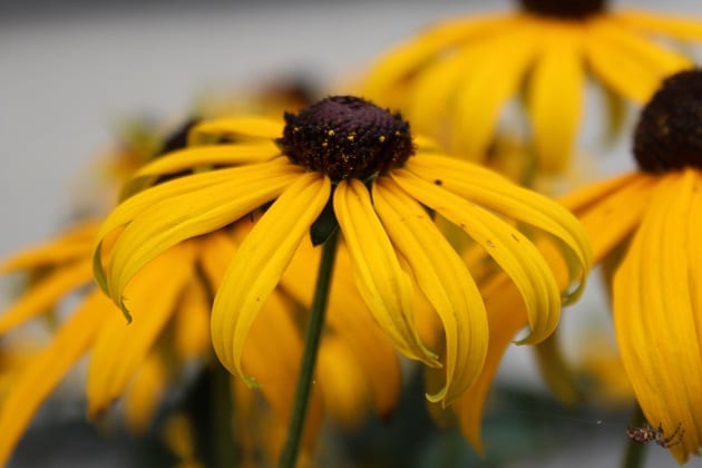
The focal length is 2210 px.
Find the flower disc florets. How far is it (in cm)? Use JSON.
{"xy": [347, 138], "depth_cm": 28.7}
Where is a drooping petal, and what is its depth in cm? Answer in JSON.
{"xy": [438, 284], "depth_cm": 26.2}
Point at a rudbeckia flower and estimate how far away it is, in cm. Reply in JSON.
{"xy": [369, 220], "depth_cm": 27.1}
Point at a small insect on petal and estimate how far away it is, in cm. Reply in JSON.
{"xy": [656, 436], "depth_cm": 26.9}
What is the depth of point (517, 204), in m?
0.280
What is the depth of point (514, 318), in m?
0.289
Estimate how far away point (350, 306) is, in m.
0.304
